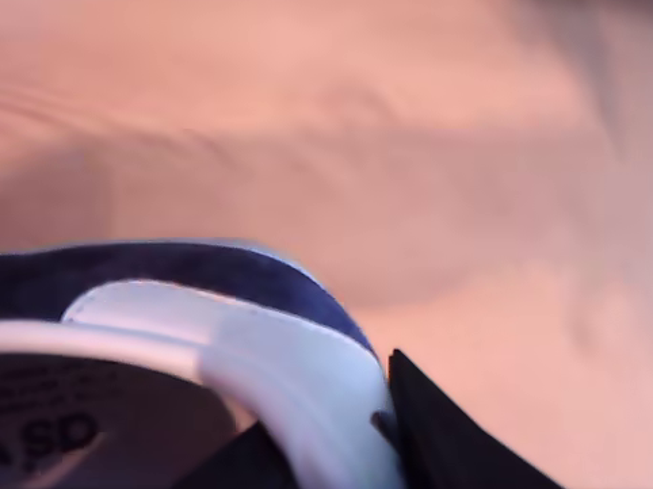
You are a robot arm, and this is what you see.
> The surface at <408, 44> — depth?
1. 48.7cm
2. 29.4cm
2
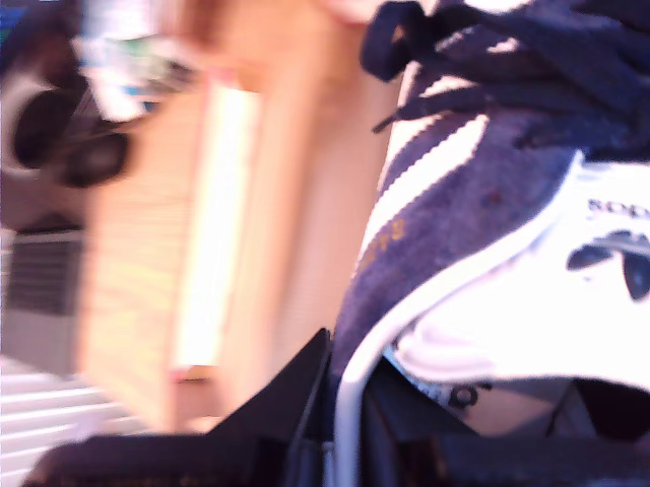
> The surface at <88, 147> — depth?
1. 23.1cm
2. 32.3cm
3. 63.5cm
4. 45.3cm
3
